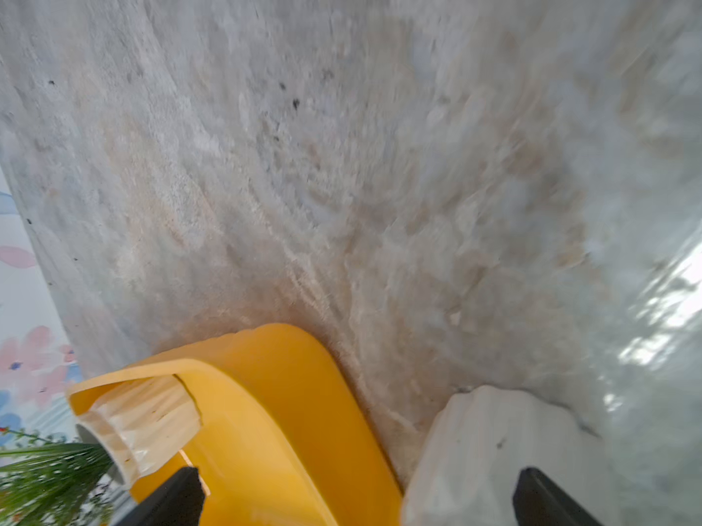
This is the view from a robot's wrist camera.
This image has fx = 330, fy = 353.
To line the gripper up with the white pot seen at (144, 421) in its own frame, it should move 20.7 cm left and 14.9 cm down.
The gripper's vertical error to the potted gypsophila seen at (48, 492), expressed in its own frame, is 18.5 cm down.
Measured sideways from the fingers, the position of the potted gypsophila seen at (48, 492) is 27.6 cm left.
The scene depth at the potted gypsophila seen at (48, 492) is 29.1 cm.
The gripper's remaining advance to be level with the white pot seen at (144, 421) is 16.7 cm.
